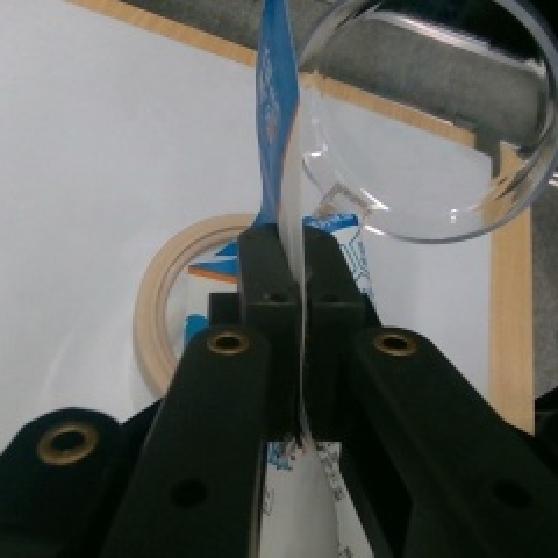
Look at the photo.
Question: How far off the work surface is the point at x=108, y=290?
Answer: Its height is 0.0 cm.

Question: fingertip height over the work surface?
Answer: I'd estimate 15.5 cm.

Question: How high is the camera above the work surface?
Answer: The camera is at 24.8 cm.

